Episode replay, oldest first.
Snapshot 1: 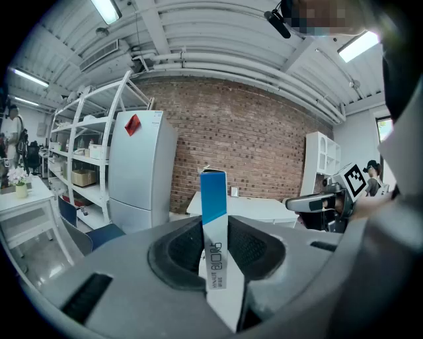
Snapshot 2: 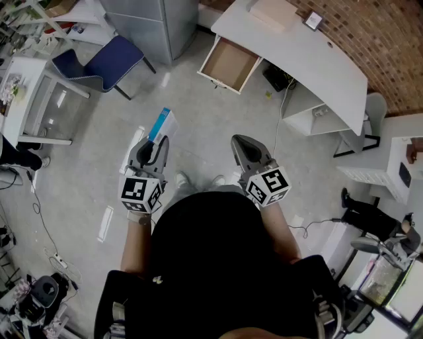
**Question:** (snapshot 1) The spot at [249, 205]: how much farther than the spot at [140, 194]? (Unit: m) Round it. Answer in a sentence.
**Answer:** Seen from the camera, the spot at [249, 205] lies further off than the spot at [140, 194] by about 0.4 metres.

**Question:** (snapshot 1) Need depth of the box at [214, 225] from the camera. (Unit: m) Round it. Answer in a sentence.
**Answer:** In camera coordinates, the box at [214, 225] has a depth of 0.1 metres.

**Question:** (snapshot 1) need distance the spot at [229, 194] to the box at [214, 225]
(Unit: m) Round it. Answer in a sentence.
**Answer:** In the real scene, the spot at [229, 194] and the box at [214, 225] are separated by 1.3 metres, point to point.

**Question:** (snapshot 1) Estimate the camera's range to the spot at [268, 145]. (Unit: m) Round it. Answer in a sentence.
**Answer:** The spot at [268, 145] lies at roughly 1.4 metres from the camera.

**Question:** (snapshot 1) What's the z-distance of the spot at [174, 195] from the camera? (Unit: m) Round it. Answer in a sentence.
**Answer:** Looking through the camera, the spot at [174, 195] is about 1.3 metres away.

